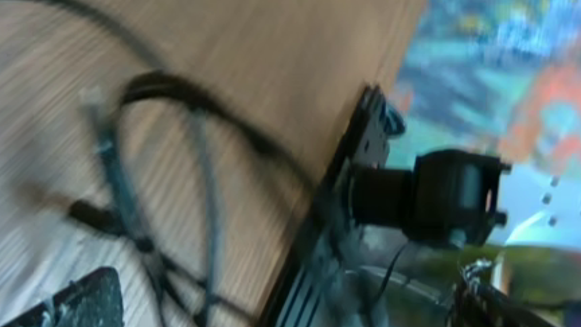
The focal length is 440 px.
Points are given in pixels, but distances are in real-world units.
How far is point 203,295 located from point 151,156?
0.118 metres

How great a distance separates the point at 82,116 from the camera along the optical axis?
0.830 ft

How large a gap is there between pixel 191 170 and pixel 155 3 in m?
0.119

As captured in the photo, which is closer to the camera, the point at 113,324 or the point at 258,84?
the point at 113,324

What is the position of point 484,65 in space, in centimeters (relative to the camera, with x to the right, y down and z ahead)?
(42.4, -21.5, 93.7)

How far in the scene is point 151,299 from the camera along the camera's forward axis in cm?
30.0

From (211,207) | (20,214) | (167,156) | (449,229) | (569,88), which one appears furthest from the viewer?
(569,88)

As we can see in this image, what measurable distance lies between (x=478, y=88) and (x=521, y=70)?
0.334ft

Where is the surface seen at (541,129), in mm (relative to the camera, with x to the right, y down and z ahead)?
(579, -78, 997)

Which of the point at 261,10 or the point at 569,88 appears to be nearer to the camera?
the point at 261,10

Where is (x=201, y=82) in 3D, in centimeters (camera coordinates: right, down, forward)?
(-6.7, -6.1, 32.6)

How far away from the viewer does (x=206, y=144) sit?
33.4 cm

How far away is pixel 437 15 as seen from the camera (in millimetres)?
892

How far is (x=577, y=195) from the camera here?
35.4 centimetres

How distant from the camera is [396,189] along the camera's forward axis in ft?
1.382

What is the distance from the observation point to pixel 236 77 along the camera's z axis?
1.172 feet

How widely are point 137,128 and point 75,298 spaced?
221mm

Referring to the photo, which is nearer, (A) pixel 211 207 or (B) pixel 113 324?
(B) pixel 113 324

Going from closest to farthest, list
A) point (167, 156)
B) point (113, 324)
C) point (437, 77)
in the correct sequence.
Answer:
1. point (113, 324)
2. point (167, 156)
3. point (437, 77)

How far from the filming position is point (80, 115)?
0.251m

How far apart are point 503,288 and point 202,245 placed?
4.756 ft

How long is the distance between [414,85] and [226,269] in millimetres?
840

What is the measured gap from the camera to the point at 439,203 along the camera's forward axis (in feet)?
1.239
